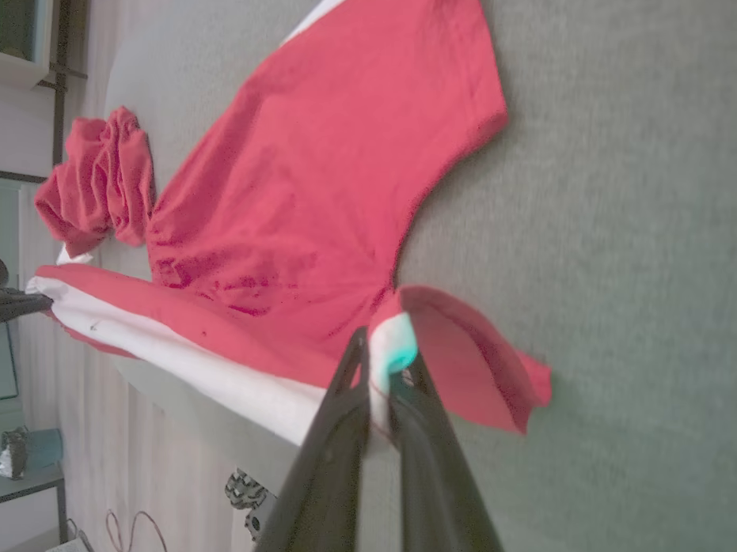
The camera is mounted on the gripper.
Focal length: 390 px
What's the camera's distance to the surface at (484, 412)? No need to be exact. 16 cm
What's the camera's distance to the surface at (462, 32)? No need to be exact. 19 cm
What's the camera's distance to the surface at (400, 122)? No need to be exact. 21 cm
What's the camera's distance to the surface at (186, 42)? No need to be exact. 42 cm
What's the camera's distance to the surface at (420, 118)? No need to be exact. 20 cm
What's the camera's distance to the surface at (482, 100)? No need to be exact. 18 cm
